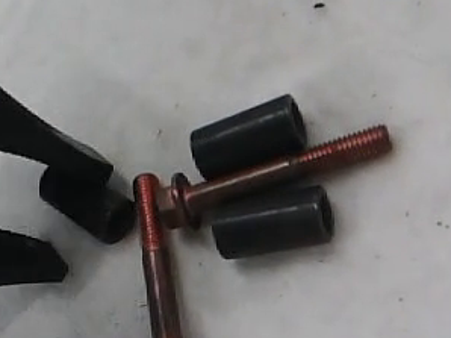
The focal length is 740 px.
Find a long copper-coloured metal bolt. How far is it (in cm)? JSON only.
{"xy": [183, 200], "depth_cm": 23.5}
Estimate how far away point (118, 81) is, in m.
0.264
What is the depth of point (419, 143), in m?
0.210
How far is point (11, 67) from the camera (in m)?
0.288
